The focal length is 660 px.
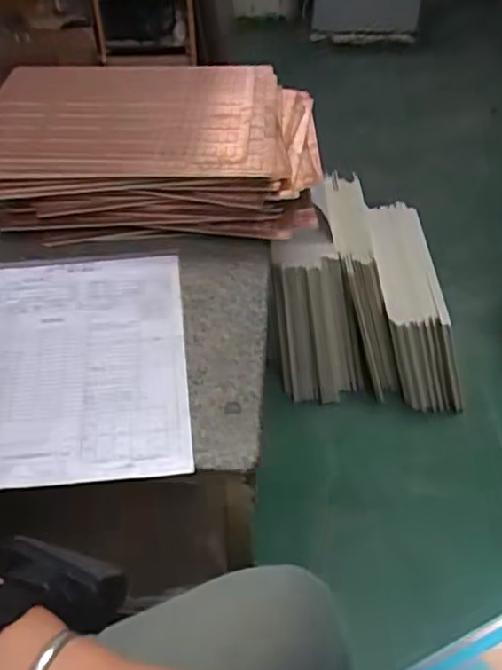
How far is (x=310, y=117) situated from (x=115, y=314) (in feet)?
1.277

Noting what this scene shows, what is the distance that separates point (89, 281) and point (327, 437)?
0.616 m

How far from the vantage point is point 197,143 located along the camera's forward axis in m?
0.753

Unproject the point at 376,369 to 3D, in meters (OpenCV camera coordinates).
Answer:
(0.234, 0.065, 1.262)

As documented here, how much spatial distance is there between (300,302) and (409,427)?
12.38 inches

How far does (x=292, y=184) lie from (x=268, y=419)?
57.2 centimetres

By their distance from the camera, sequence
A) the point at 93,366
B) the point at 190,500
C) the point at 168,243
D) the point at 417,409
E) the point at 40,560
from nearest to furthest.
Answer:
the point at 40,560 < the point at 93,366 < the point at 168,243 < the point at 190,500 < the point at 417,409

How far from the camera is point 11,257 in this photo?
0.785 metres

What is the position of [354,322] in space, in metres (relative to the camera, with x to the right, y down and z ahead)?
(0.182, -0.022, 1.191)

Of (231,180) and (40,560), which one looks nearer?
(40,560)

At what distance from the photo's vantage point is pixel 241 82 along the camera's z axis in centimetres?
85.6

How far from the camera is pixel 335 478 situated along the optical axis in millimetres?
1153

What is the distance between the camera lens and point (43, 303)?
70.5cm

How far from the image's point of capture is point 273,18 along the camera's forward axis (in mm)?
2399

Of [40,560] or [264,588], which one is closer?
[40,560]

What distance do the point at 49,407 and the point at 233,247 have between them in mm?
296

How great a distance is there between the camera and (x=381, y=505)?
1127mm

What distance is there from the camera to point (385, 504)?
112.6 cm

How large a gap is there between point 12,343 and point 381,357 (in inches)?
29.38

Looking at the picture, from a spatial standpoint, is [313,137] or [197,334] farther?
[313,137]

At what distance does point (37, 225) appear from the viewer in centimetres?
77.3

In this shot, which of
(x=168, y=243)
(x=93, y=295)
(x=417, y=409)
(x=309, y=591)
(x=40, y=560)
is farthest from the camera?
(x=417, y=409)

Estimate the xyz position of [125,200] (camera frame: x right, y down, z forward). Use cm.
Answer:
(-14.5, -15.5, 75.0)
